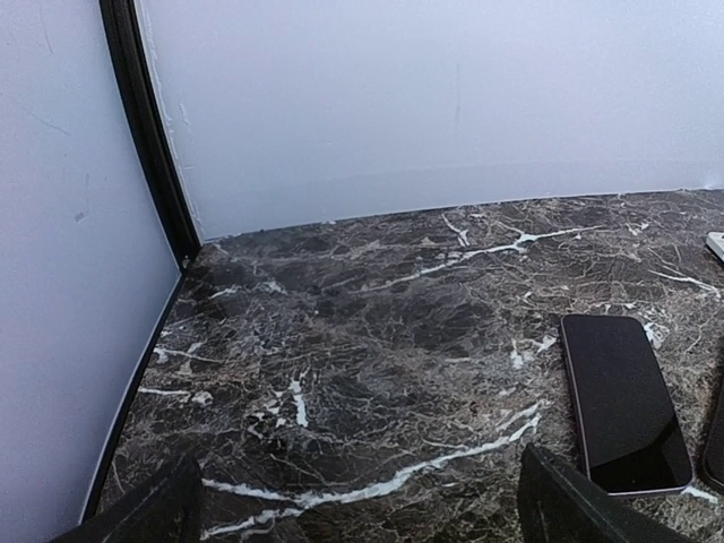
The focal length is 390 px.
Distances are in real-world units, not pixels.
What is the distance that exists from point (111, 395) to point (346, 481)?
225mm

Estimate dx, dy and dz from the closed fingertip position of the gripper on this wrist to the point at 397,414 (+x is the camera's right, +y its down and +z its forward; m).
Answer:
(0.025, 0.031, 0.131)

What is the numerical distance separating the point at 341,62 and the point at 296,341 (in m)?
0.293

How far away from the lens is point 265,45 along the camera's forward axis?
363 millimetres

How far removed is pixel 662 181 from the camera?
45.7 centimetres

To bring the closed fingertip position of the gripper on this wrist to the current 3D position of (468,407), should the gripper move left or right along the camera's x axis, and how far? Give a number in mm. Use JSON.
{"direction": "right", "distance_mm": 68}

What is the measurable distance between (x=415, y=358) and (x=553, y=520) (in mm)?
187

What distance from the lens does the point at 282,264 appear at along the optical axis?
0.379 meters

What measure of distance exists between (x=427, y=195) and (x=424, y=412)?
305 mm

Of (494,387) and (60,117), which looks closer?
(494,387)

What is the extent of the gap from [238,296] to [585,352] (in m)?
0.288

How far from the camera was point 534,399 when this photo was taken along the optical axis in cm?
21.4

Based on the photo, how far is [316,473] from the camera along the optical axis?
196 mm

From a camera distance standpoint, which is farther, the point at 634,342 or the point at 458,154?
the point at 458,154

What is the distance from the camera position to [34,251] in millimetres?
222

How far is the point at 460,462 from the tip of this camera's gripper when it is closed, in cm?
12.4

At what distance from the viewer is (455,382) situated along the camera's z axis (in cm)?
23.7

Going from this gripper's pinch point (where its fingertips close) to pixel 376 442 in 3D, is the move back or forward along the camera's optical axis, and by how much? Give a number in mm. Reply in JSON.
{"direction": "forward", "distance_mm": 116}

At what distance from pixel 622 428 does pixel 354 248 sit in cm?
28.5

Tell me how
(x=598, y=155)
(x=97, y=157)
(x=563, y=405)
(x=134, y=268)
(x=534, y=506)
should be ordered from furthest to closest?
(x=598, y=155), (x=134, y=268), (x=97, y=157), (x=563, y=405), (x=534, y=506)

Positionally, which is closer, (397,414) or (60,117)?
(397,414)

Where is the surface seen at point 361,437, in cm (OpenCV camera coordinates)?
(0.5, 9.6, 21.3)

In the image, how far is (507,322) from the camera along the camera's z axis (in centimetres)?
27.3

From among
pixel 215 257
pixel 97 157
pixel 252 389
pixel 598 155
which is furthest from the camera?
pixel 598 155

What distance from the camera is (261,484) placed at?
192 mm

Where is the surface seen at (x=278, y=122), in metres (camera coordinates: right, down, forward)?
(-0.083, -0.170, 0.411)

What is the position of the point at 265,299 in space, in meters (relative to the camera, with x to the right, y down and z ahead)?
(-0.076, 0.023, 0.334)
